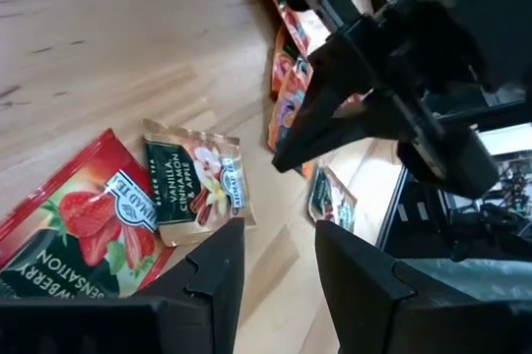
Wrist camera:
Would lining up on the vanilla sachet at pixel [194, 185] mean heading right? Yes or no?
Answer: no
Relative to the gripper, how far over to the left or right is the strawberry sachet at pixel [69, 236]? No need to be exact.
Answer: left by 9 cm
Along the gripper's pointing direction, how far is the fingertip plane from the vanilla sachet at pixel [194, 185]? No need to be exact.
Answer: 7 cm
